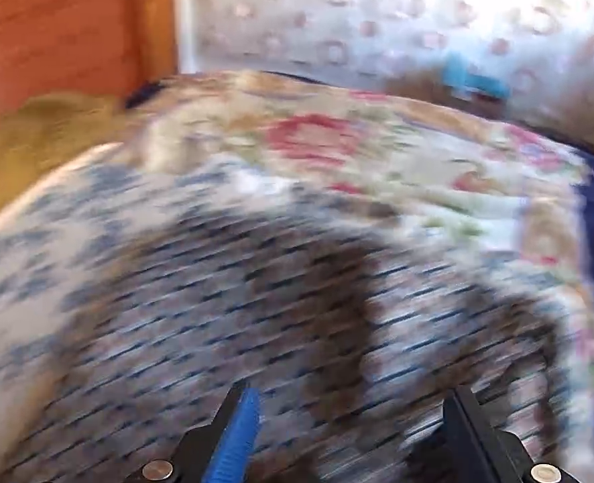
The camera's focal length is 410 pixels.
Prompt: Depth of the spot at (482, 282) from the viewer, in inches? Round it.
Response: 9

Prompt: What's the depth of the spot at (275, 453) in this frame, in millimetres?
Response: 184

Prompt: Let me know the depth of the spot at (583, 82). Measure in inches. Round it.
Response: 56

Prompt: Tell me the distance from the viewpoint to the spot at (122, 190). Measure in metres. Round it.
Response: 0.40

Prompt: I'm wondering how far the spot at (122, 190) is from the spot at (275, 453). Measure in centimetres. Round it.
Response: 31

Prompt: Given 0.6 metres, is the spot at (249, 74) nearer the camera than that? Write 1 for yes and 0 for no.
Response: 0

